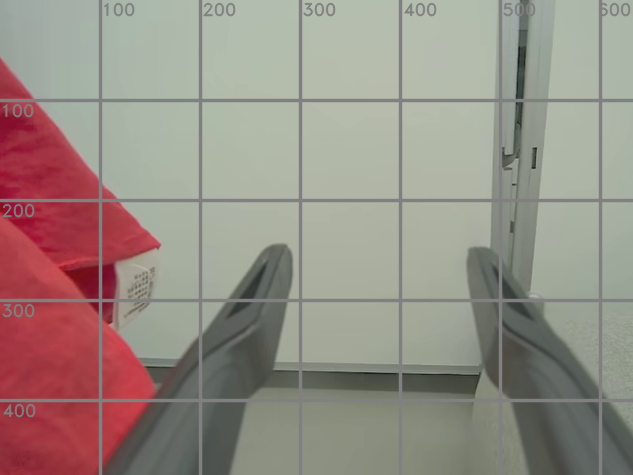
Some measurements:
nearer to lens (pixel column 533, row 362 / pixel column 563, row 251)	pixel column 533, row 362
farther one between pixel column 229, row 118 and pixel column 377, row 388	pixel column 377, row 388
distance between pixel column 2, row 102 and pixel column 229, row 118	646 mm
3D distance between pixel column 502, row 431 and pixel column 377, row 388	553 mm
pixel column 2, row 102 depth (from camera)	152 mm
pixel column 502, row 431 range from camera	402 mm
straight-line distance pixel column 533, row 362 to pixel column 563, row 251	763 mm
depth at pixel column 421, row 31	660 mm
